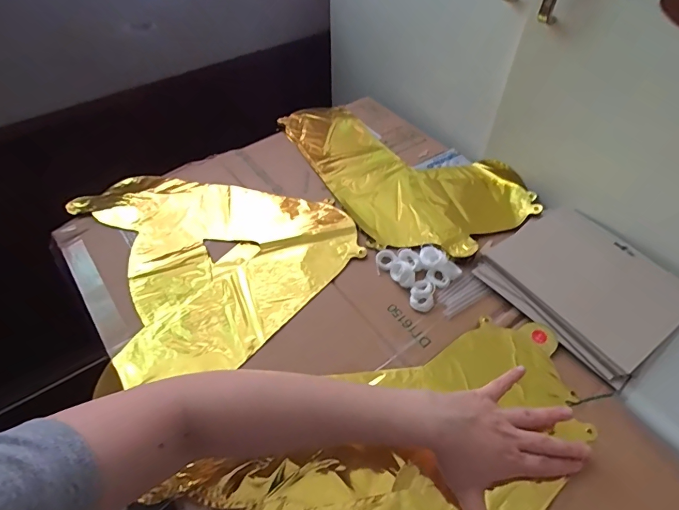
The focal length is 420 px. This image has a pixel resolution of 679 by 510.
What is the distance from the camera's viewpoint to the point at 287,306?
1.620 feet

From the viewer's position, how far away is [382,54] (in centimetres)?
104.4

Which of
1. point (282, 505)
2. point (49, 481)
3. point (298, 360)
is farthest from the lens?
point (298, 360)

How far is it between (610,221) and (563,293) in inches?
4.83

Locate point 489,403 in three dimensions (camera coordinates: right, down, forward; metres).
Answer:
(0.142, 0.141, 0.394)

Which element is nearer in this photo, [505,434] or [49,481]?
[49,481]

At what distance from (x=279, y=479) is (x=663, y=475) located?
0.35m

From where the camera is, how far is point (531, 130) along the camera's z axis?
0.58m

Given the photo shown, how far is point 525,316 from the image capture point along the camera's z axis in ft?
1.60

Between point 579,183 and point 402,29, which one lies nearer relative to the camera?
point 579,183

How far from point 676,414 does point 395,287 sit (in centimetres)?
43.4

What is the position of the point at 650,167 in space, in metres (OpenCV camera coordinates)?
(0.436, -0.122, 0.582)

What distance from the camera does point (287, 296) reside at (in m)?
0.51

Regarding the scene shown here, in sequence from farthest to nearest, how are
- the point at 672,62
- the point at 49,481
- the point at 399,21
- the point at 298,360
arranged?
1. the point at 399,21
2. the point at 672,62
3. the point at 298,360
4. the point at 49,481

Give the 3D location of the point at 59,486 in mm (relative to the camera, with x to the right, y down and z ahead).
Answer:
(-157, 130, 233)

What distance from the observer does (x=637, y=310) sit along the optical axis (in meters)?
0.58

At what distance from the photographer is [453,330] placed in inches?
18.59

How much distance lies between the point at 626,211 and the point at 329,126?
0.48m

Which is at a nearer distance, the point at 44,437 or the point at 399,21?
the point at 44,437

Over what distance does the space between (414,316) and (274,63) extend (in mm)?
798

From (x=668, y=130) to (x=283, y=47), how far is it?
803mm

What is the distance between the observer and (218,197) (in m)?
0.60

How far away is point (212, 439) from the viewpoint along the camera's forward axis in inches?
12.12
